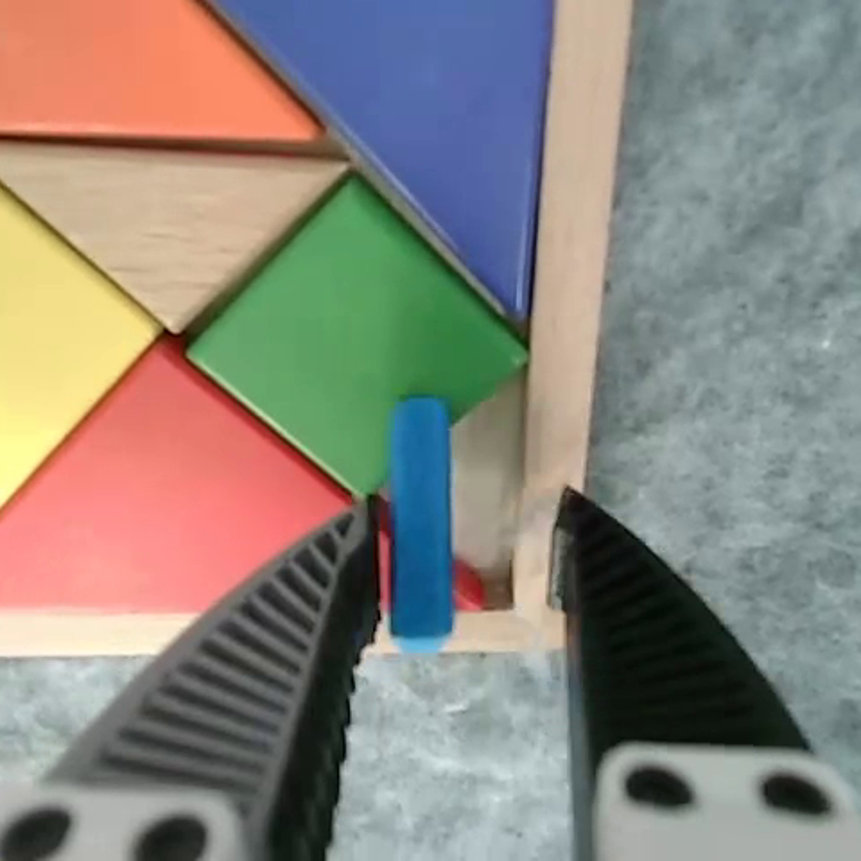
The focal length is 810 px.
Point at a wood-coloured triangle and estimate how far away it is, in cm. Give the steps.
Position in the image: (162, 216)
Edge pixels: (145, 309), (155, 150)
Size in the image = √((155 - 145)² + (309 - 150)²) = 159 px
Physical size ≈ 2.1 cm
Distance from the camera = focal length × physical size / size in the image = 810 × 2.1 / 159 = 10.7 cm
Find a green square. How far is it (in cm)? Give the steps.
Position in the image: (350, 332)
Edge pixels: (277, 430), (442, 265)
Size in the image = √((442 - 277)² + (430 - 265)²) = 233 px
Physical size ≈ 3.5 cm
Distance from the camera = focal length × physical size / size in the image = 810 × 3.5 / 233 = 12.2 cm
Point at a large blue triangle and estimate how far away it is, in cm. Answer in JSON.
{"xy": [431, 108], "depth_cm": 10.5}
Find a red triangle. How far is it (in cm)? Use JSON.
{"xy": [144, 494], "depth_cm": 12.5}
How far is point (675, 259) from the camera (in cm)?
12.0
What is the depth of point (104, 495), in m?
0.124
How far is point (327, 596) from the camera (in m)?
0.102
